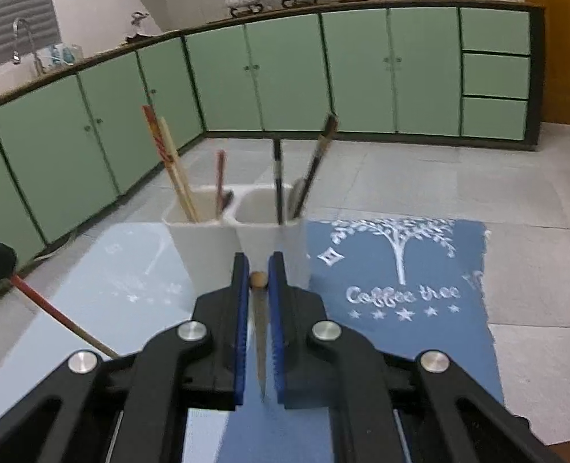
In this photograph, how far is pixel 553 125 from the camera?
5.750 feet

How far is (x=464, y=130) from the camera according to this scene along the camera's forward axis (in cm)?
165.0

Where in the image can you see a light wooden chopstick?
(261, 342)

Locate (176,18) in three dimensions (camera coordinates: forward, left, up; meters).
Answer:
(2.414, 0.894, 1.750)

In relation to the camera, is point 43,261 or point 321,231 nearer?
point 321,231

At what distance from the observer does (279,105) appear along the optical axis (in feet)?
6.608

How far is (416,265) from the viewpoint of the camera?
0.422 meters

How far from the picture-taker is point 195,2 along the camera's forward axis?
2.268 metres

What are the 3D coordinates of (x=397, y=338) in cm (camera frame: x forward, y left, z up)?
(34.5, -11.9, -11.6)

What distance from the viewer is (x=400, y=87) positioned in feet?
5.428

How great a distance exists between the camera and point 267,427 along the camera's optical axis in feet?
0.941

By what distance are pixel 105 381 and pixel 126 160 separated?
6.213 feet

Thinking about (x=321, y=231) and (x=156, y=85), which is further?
(x=156, y=85)

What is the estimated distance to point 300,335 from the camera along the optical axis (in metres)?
0.086

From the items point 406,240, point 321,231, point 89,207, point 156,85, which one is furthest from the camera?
point 156,85

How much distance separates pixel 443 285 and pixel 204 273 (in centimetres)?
28.2

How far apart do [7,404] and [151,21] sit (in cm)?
281.2

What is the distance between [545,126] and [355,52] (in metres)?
1.395
